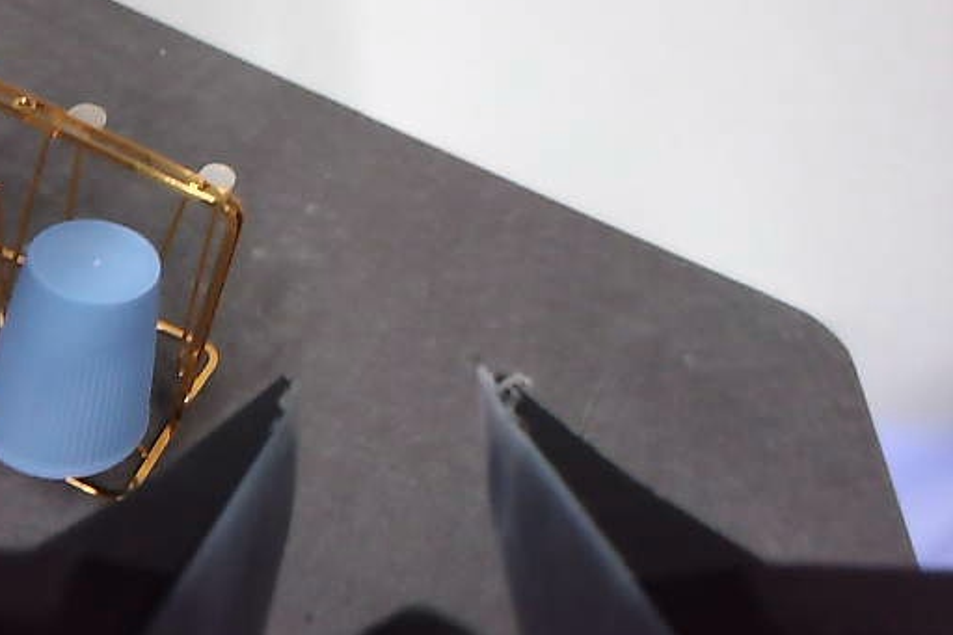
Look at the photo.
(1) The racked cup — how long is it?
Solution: 12.6 centimetres
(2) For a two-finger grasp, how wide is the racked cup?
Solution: 7.0 centimetres
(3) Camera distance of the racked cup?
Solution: 36.3 centimetres
